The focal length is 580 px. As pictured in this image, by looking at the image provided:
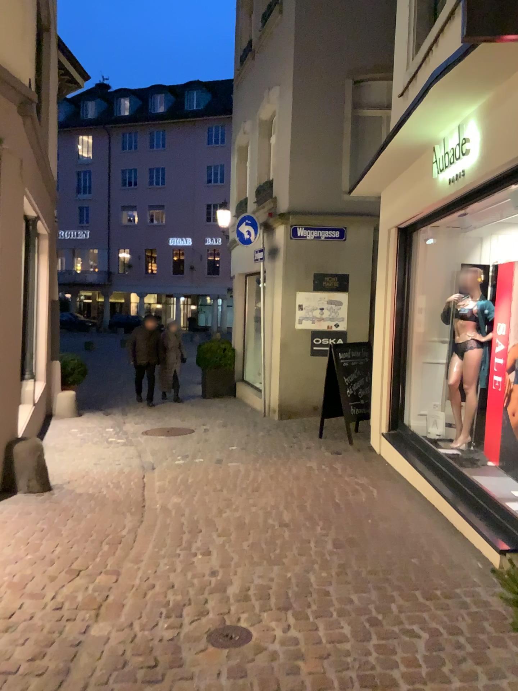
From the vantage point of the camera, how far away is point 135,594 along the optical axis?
9.85 ft

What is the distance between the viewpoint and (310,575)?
10.6ft

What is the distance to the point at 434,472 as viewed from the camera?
4992 mm

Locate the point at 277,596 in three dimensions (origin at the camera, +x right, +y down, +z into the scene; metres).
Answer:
(0.10, 1.33, 2.96)

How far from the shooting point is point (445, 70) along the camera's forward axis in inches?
122

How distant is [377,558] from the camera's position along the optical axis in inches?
136

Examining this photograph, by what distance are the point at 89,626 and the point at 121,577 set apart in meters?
0.54

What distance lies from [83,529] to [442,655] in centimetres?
249

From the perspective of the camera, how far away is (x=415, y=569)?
329cm

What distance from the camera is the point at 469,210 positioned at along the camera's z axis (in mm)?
4719

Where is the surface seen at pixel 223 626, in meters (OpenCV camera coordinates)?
(-0.16, 1.34, 2.67)

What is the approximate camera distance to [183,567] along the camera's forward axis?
11.0 ft

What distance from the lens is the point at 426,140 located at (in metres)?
4.36

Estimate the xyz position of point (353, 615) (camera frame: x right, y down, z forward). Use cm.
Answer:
(46, 133, 275)
